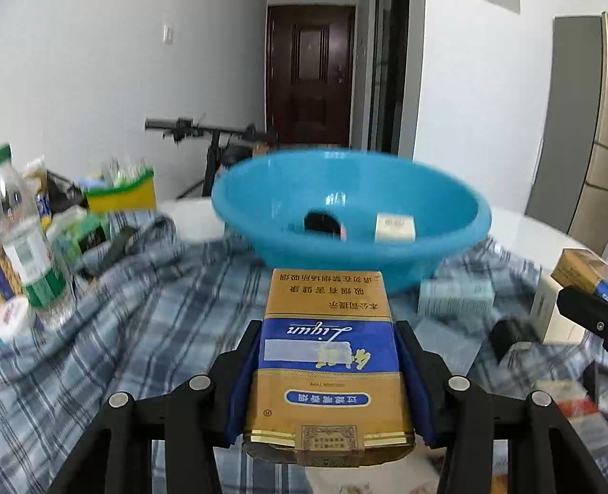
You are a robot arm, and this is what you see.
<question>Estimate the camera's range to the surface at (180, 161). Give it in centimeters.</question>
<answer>138.7</answer>
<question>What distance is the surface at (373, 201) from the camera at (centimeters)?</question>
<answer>48.4</answer>
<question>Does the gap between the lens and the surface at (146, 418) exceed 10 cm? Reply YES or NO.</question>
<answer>NO</answer>
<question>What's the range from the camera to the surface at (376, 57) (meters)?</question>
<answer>2.529</answer>
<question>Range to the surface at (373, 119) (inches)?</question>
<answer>115.5</answer>
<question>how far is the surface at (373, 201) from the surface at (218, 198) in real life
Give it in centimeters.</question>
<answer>28.1</answer>
